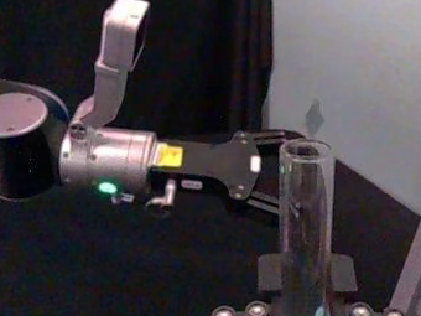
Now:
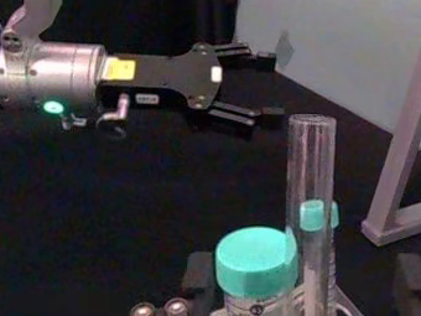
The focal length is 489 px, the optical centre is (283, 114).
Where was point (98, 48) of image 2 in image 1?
[151, 136]
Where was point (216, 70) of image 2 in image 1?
[255, 159]
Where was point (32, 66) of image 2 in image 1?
[93, 151]
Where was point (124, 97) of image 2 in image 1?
[171, 182]
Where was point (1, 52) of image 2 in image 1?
[67, 138]
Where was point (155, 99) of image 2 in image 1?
[198, 185]
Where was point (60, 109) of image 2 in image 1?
[113, 190]
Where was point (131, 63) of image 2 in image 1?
[179, 151]
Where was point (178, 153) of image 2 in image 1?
[212, 223]
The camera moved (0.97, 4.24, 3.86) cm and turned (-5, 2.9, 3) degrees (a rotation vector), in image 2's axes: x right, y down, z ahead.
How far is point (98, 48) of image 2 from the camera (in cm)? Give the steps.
Same point in image 1: (151, 136)
Lens distortion: small
With the camera's turn undone = (151, 136) rotated by (5, -2.9, -3) degrees = (124, 101)
Parallax in y = 101 − 48 = 53 px
Pixels from centre = 101 − 114 = -13 px
Depth = (focal length × move down − pixels from centre × move ahead) / parallax = (489 × 4.24 − (-13) × 3.86) / 53 = (2073.36 − (-50.18)) / 53 = 2123.54 / 53 = 40.1 cm
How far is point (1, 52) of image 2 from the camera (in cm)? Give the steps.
Same point in image 1: (67, 138)
Lens distortion: small
With the camera's turn undone = (67, 138) rotated by (5, -2.9, -3) degrees = (38, 108)
Parallax in y = 108 − 52 = 56 px
Pixels from centre = 108 − 114 = -6 px
Depth = (focal length × move down − pixels from centre × move ahead) / parallax = (489 × 4.24 − (-6) × 3.86) / 56 = (2073.36 − (-23.16)) / 56 = 2096.52 / 56 = 37.4 cm
